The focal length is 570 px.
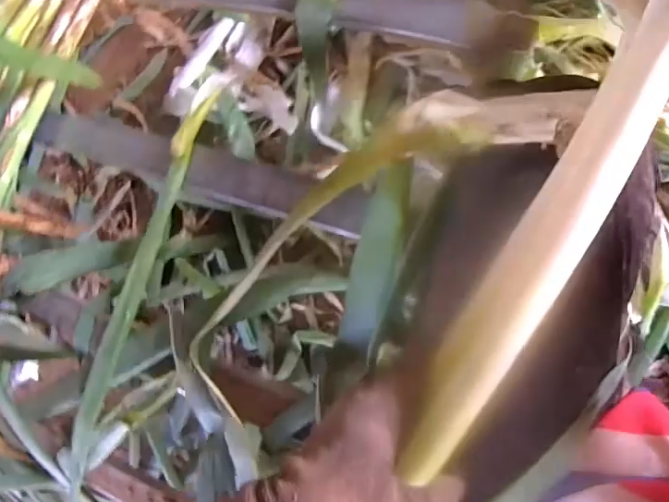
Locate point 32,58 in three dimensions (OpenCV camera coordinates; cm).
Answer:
(-35.3, -20.9, 54.7)

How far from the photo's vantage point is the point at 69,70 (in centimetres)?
55.9

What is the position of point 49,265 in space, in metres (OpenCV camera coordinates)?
(-0.310, 0.011, 0.552)

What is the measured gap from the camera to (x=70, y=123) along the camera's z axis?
23.28 inches

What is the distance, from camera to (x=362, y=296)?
17.67 inches

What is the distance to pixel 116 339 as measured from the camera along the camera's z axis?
50.4cm

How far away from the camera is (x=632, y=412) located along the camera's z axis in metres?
0.357

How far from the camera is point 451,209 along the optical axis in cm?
41.1

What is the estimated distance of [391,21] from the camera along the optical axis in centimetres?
46.7

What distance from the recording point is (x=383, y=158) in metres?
0.419

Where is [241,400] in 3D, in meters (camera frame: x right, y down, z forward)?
(-0.083, 0.122, 0.465)

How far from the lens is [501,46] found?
43.1cm
